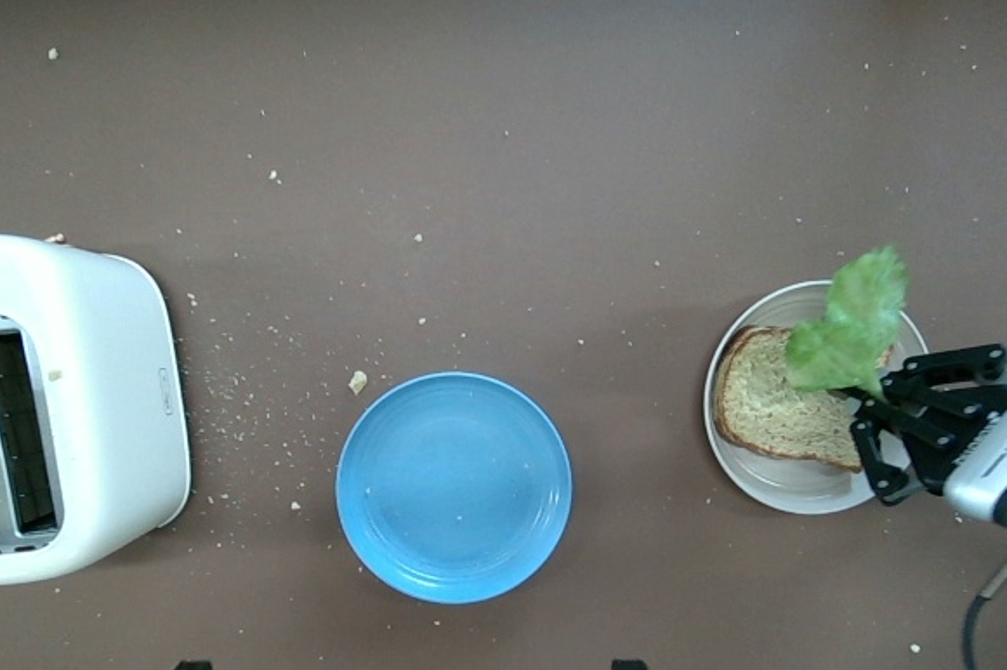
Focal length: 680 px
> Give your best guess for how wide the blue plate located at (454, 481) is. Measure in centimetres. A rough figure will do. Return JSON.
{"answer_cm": 20}
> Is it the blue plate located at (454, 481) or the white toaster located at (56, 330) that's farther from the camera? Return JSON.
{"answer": "blue plate"}
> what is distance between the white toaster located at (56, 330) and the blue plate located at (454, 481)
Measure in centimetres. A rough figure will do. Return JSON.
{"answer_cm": 32}
